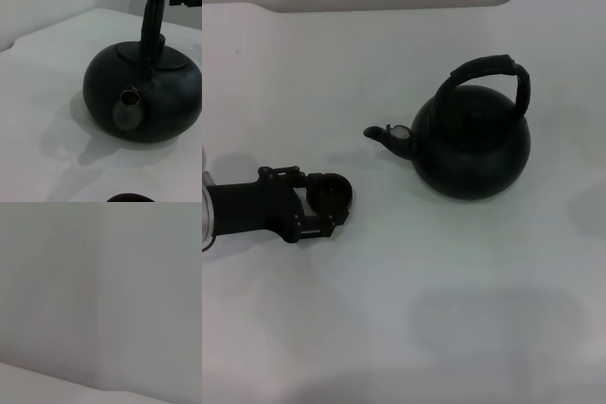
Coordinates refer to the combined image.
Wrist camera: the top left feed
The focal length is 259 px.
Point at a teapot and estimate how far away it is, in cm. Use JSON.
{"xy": [152, 100], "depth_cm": 24.0}
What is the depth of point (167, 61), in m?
0.259
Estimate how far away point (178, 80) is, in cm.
24.8
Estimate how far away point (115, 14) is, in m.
0.744
